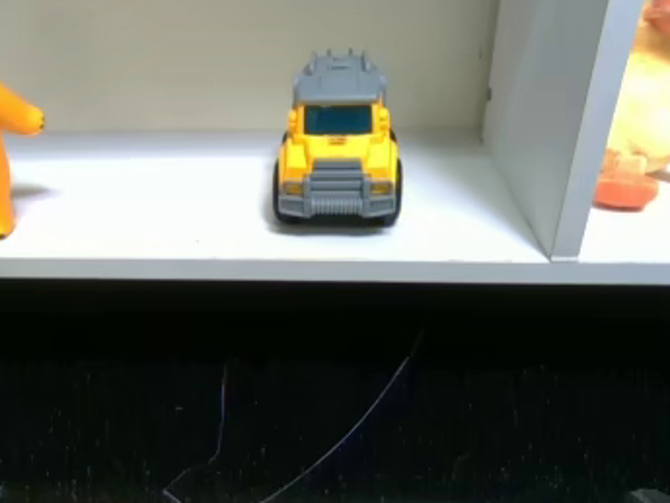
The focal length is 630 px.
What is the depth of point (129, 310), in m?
0.45
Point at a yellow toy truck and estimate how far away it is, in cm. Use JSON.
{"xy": [337, 149], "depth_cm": 29.7}
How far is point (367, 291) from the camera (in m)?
0.46
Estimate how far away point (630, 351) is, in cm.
38.7
